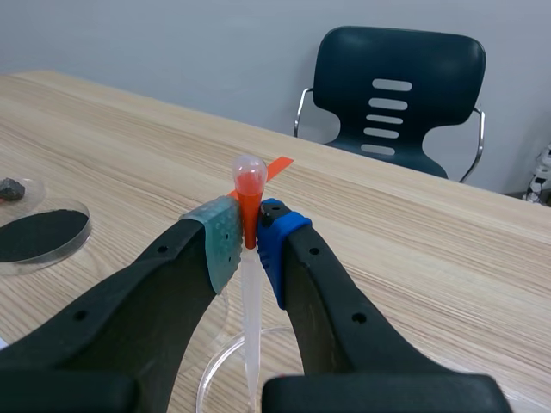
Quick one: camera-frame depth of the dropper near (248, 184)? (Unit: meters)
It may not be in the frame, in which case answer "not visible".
0.107 m

